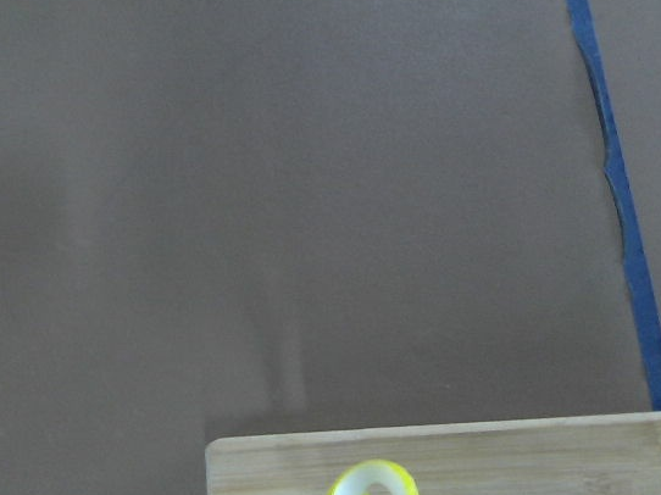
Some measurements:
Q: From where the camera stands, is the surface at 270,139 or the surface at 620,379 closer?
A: Pretty sure it's the surface at 620,379.
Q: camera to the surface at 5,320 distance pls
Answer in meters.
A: The camera is 0.279 m from the surface at 5,320.
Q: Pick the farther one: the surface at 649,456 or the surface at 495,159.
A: The surface at 495,159, I'd say.
